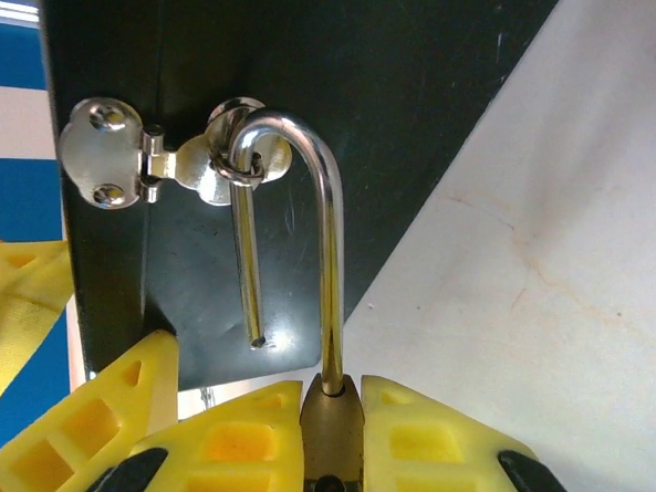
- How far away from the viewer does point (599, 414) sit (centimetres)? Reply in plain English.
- Somewhere near 7.9 cm.
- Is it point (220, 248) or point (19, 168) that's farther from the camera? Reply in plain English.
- That's point (19, 168).
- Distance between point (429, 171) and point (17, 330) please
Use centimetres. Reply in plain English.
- Close to 12.5 cm.
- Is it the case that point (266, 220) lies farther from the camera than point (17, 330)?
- No
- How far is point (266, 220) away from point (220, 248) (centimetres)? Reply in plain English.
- It comes to 1.2 cm.
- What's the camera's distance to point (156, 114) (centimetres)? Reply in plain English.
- 7.0 cm, roughly.
